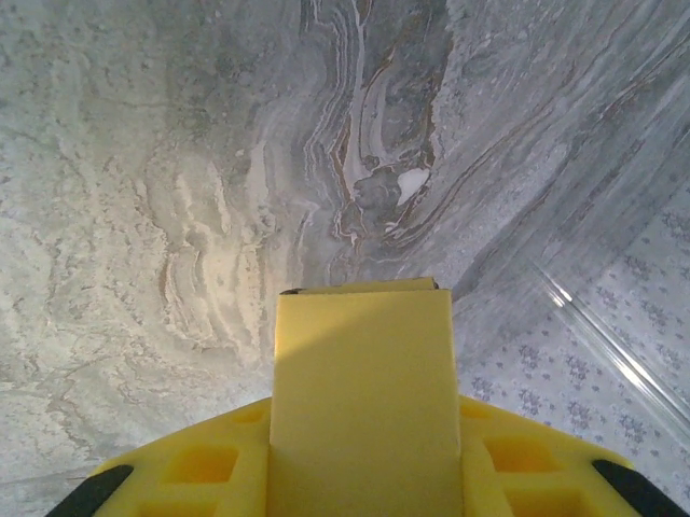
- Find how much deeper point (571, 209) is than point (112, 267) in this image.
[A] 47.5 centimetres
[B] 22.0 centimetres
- [B]
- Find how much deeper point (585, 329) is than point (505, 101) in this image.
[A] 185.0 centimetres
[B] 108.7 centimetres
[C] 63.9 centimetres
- [C]
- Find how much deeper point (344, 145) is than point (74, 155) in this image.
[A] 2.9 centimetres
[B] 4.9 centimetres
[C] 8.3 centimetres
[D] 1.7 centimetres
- [B]
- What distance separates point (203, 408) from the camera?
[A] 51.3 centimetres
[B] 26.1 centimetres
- [B]
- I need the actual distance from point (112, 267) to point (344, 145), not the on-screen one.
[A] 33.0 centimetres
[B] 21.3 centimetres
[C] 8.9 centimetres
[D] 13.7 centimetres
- [C]
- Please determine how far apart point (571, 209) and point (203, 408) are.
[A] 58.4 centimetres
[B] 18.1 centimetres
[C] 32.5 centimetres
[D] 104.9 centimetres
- [C]
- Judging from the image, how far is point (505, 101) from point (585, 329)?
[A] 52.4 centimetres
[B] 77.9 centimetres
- [B]
